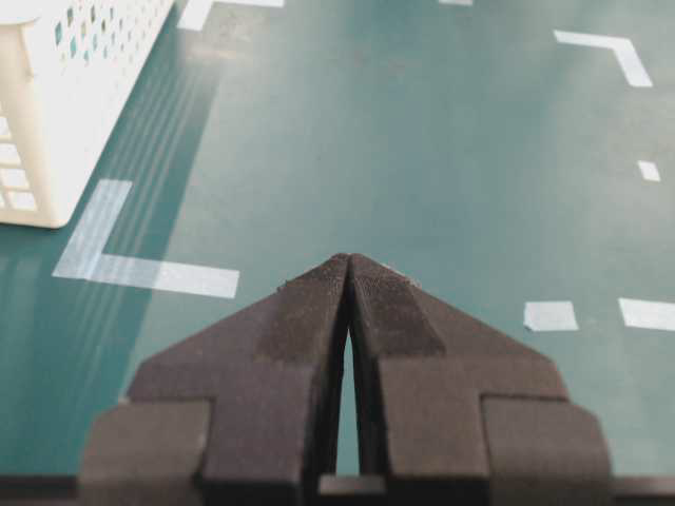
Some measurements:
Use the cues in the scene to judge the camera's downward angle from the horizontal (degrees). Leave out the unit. 46
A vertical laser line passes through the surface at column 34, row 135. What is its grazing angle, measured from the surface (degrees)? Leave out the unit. 3
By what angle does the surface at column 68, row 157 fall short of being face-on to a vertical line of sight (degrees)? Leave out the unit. 85
